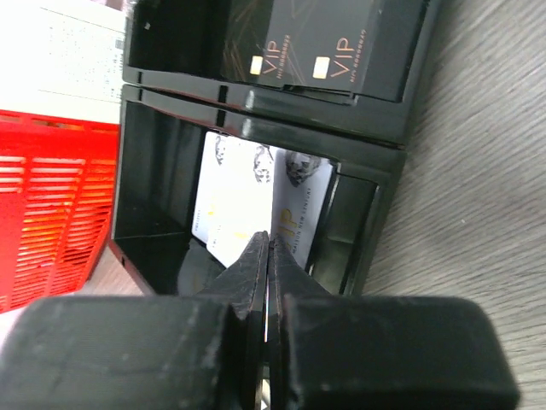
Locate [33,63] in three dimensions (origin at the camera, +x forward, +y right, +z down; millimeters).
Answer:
(195, -142, -83)

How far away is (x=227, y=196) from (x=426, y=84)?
0.445 ft

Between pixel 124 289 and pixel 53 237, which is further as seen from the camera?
pixel 124 289

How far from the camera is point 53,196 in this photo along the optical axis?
0.35 meters

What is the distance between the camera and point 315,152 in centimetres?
13.0

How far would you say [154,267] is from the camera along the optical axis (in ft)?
0.73

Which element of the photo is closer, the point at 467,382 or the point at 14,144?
the point at 467,382

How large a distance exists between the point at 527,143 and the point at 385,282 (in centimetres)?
8.6

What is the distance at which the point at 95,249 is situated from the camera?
485mm

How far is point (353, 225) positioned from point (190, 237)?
0.17 metres

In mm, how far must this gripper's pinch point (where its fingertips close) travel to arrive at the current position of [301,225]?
33

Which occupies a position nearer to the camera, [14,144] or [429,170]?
[429,170]

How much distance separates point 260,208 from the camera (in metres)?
0.19

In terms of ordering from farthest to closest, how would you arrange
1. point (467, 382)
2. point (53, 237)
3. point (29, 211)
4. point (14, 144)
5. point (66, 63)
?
point (53, 237) → point (29, 211) → point (14, 144) → point (66, 63) → point (467, 382)

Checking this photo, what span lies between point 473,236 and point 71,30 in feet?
0.80

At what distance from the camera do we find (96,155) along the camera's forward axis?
0.33 meters

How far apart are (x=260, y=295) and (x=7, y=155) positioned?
11.72 inches

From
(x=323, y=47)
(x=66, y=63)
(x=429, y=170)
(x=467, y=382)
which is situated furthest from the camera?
(x=66, y=63)

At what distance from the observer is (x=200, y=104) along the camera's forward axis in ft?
0.49

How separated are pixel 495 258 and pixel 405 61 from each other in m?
0.09

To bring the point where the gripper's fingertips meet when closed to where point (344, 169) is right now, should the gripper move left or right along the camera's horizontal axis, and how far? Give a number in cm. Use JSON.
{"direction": "right", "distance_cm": 3.0}

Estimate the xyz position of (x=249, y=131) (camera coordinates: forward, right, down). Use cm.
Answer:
(12.7, -0.9, -2.8)

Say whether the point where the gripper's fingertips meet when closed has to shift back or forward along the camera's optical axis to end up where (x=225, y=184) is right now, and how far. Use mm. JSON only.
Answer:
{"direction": "forward", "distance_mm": 82}

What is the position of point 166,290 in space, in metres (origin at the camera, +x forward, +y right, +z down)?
(0.198, -0.064, 0.051)

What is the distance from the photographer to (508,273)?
0.428 feet

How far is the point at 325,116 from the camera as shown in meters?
0.12

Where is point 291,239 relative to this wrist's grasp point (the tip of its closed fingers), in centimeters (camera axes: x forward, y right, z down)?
(3.4, 1.2, 0.1)
